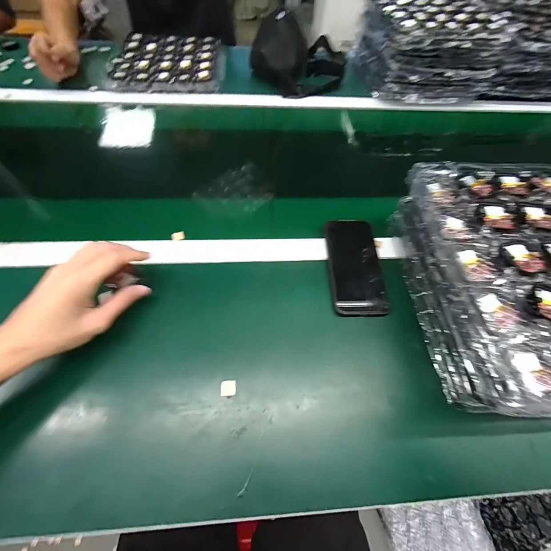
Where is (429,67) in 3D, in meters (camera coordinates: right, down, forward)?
(0.356, -0.480, 0.627)

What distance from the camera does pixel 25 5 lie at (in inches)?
36.78

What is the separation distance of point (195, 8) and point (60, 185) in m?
0.823

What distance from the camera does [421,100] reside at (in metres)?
0.672

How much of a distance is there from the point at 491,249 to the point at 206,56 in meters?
0.795

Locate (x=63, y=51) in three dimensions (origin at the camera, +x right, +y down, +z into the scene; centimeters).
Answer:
(-46.0, -48.6, 58.9)

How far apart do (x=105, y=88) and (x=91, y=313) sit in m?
0.595

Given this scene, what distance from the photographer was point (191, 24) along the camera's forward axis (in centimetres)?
89.6

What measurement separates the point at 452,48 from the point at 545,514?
133.1 cm

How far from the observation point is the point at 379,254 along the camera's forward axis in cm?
42.2

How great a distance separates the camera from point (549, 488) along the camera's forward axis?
0.300 meters

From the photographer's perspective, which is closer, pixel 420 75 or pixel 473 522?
pixel 420 75

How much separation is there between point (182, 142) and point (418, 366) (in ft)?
3.911

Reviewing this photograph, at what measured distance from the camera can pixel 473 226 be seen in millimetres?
321

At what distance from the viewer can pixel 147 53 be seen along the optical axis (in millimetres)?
696

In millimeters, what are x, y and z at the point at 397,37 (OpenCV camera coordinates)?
(262, -508, 580)

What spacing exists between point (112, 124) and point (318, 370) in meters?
2.586

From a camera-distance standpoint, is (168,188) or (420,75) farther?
(168,188)

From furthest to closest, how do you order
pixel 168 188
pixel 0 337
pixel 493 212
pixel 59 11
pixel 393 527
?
pixel 168 188, pixel 393 527, pixel 59 11, pixel 493 212, pixel 0 337

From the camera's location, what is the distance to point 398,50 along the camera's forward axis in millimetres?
596

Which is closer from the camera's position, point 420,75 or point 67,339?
point 67,339

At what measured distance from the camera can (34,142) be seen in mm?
933

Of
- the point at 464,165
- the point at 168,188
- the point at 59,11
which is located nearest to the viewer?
the point at 464,165
